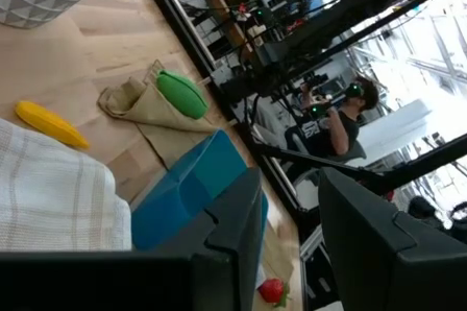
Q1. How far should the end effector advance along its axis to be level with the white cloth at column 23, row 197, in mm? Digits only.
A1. 76

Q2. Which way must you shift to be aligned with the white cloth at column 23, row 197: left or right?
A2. left

